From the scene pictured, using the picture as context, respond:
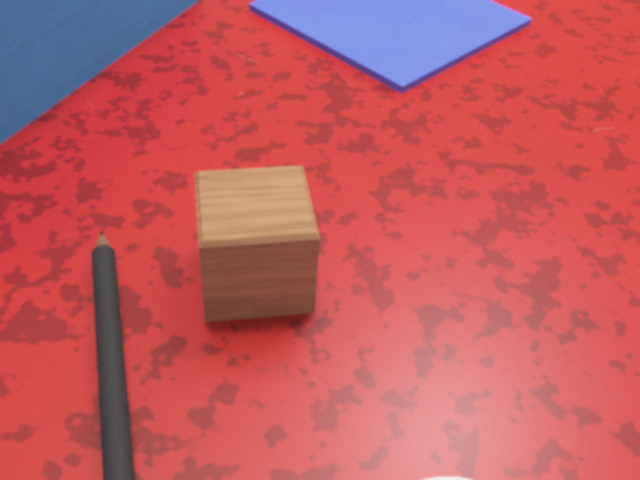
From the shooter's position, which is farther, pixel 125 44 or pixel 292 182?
pixel 125 44

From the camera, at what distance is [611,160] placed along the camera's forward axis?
0.312 m

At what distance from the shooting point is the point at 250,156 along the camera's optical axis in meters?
0.300

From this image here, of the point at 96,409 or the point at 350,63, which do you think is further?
the point at 350,63

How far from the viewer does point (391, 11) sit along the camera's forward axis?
0.395 meters

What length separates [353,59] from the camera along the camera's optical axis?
0.355m

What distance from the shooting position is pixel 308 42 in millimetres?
373

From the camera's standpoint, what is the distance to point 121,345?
8.62 inches

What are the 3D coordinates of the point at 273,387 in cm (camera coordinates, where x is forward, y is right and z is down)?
(21.8, -1.4, 4.4)

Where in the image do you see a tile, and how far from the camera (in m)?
(395, 33), 0.377 m

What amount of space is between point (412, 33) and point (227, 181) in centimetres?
18.8

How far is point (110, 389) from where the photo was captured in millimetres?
205

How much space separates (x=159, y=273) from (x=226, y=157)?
2.72 inches

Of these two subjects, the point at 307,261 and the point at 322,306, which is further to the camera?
the point at 322,306

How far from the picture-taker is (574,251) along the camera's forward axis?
26.9 cm

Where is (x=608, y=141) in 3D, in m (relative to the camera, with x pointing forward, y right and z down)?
(0.322, 0.127, -0.043)

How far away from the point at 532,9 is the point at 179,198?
25.0cm

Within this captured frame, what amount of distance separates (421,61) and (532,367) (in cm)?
18.2
